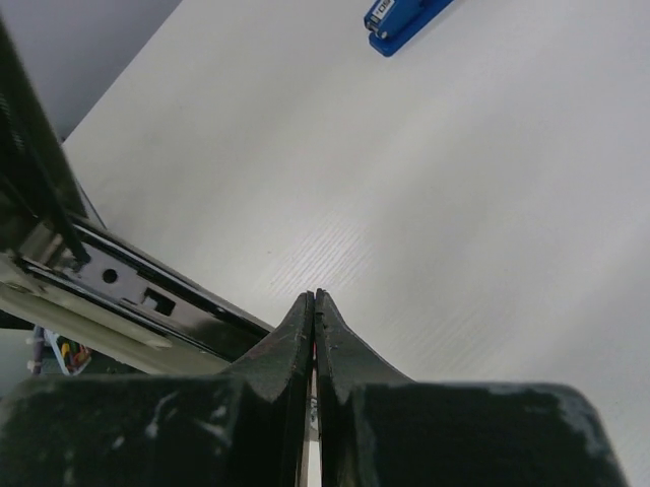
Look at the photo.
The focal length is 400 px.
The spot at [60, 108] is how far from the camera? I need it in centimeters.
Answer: 57.7cm
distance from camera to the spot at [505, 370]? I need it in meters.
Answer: 0.267m
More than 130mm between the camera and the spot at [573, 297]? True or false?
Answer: true
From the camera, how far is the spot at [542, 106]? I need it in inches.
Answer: 12.0in
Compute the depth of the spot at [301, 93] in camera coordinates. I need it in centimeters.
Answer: 40.1cm
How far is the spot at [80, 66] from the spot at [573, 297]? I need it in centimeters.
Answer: 66.1cm
